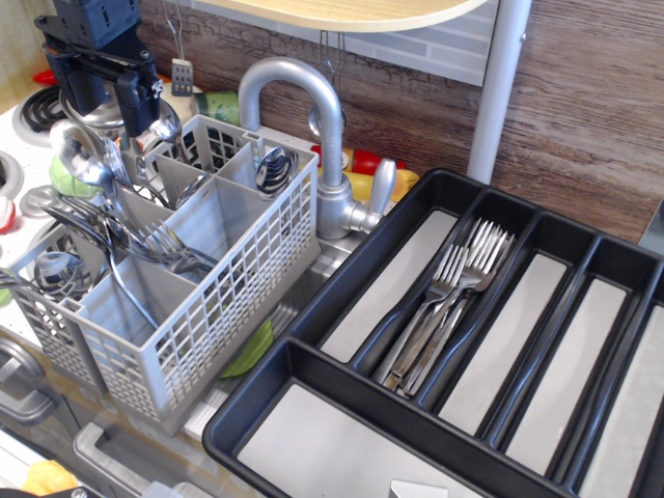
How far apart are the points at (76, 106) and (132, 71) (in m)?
0.077
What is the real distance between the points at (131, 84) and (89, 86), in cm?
7.3
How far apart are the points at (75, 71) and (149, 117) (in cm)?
6.1
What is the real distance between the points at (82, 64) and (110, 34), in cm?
3.9
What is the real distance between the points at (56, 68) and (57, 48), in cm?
1.4
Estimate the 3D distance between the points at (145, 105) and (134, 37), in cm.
4.7
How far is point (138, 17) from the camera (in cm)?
43.1
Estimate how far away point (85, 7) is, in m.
0.389
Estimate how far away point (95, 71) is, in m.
0.436
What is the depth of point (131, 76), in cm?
41.5
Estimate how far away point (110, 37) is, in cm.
41.6
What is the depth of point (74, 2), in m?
0.388
